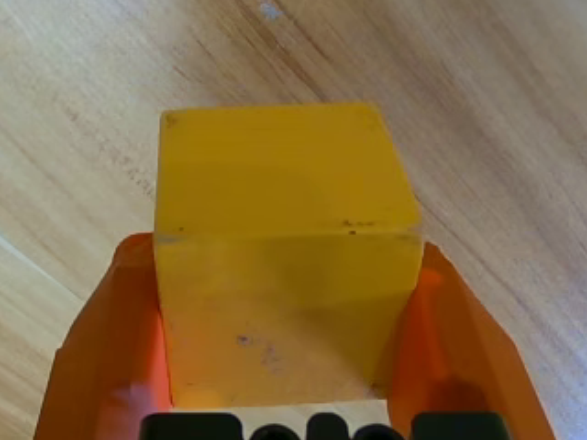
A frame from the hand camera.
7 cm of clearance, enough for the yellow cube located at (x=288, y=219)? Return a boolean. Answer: True
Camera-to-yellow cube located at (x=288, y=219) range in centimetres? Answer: 11.2 cm.
